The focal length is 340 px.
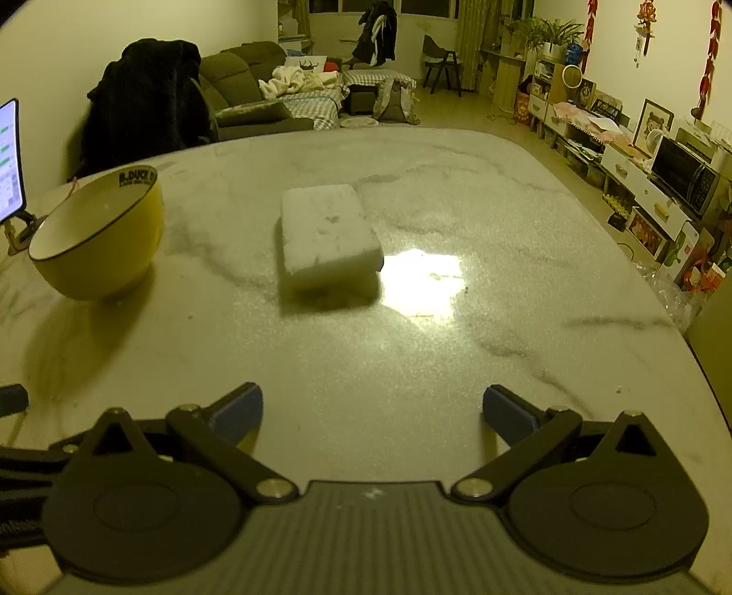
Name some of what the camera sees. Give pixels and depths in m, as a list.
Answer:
- bowl (99, 236): 0.145 m
- tabletop (412, 343): 0.183 m
- sponge (327, 234): 0.215 m

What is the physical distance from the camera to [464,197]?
0.29 m

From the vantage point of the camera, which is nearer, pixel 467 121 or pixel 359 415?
pixel 359 415

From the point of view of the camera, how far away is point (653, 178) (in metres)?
1.41

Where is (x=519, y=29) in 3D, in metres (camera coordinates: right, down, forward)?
(1.501, -2.926, 2.461)

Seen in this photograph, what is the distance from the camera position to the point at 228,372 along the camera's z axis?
16.6cm

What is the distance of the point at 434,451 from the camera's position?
0.14 m

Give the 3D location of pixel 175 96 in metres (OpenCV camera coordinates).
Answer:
(-0.601, -0.624, 0.737)

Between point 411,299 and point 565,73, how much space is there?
327.6cm

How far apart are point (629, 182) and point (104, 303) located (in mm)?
2434

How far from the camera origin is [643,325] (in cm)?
19.1

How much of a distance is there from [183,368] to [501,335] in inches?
7.12

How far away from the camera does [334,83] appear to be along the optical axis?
86.52 inches

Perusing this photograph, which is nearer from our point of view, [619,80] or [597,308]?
[597,308]

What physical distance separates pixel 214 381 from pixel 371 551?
14.6cm

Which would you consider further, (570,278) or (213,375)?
(570,278)

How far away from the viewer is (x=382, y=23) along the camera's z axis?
8.771ft

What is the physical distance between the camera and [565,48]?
6.829ft
